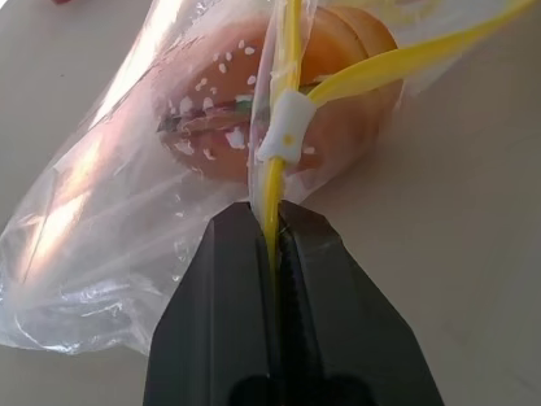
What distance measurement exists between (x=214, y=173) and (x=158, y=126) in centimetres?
2.5

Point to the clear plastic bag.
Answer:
(123,240)

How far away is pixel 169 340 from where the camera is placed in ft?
0.216

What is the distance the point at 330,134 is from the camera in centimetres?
13.9

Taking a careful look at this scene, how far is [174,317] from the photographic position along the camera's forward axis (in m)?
0.069

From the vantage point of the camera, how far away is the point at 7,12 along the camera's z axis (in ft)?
1.731

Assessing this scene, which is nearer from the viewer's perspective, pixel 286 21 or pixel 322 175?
pixel 286 21

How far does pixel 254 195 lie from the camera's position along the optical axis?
92mm

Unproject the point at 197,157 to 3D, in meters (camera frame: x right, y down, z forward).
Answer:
(-0.022, -0.014, 0.156)

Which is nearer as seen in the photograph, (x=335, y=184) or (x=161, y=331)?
(x=161, y=331)

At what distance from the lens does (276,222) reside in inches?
3.39

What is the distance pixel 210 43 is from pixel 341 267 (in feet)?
0.330

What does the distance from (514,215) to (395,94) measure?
0.045m

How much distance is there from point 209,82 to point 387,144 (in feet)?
0.189

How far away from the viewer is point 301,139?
3.64 inches

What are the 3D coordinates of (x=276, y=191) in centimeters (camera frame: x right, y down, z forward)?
(0.1, -0.2, 8.9)

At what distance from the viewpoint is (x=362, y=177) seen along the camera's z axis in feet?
0.530

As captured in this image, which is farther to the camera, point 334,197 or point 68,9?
point 68,9
